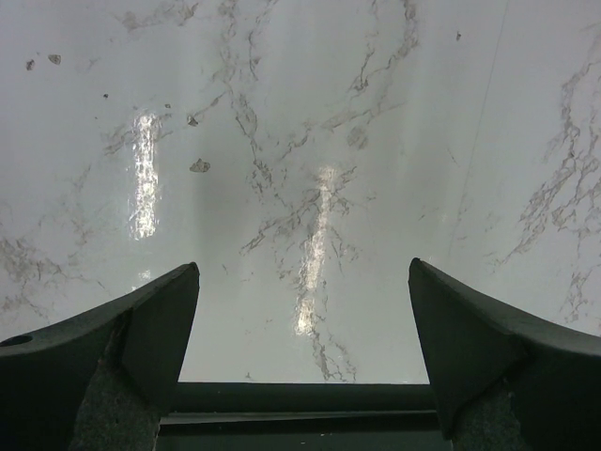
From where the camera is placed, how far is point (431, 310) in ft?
0.406

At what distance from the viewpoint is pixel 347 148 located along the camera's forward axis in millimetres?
220

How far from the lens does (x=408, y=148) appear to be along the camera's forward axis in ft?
0.745

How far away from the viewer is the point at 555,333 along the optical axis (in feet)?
0.262

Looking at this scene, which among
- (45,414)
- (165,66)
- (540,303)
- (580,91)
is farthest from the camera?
(540,303)

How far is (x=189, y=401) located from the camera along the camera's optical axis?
0.795 ft

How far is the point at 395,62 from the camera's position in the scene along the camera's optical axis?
0.699 ft

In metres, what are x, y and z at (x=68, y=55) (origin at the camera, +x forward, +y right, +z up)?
(0.182, -0.119, 0.086)

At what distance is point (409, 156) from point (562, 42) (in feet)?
0.396

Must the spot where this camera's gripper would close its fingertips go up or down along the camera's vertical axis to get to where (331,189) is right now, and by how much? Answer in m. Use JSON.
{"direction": "up", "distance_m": 0.041}

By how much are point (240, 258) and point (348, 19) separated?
15.0 centimetres

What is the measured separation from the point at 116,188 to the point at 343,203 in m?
0.130

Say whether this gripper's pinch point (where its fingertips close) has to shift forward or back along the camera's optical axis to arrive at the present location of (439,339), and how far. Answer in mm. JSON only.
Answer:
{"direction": "back", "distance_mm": 32}

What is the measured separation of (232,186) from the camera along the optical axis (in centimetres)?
21.3

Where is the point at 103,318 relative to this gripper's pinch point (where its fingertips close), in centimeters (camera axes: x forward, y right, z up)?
(-6.0, -4.8, -0.4)

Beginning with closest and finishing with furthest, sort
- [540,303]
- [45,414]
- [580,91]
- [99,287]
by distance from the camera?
[45,414] < [99,287] < [580,91] < [540,303]

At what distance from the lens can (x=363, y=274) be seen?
24.2cm

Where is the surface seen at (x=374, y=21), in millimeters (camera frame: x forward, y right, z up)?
(205, 38, 116)

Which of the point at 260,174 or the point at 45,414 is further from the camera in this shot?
the point at 260,174

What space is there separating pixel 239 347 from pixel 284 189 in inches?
4.19

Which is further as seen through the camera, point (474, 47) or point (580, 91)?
point (580, 91)

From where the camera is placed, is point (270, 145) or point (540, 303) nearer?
point (270, 145)

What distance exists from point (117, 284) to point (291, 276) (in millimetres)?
103

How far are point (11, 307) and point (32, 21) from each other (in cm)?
15.2

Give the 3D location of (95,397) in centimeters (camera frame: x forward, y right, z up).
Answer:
(7.8, -4.5, -3.6)

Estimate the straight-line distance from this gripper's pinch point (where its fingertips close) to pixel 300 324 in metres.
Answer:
0.104

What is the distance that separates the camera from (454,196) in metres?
0.241
